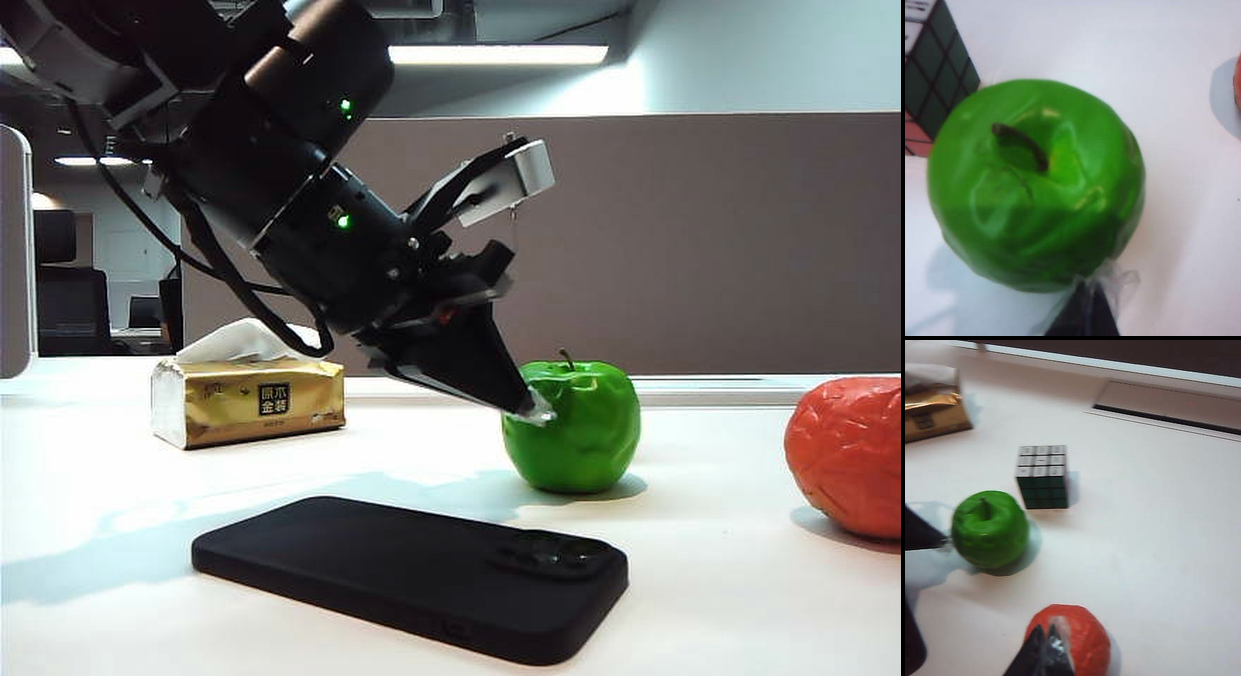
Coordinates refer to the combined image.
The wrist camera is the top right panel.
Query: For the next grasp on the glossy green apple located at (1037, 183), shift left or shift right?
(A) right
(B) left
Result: (B) left
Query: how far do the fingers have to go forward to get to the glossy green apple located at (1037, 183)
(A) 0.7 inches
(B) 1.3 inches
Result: (A) 0.7 inches
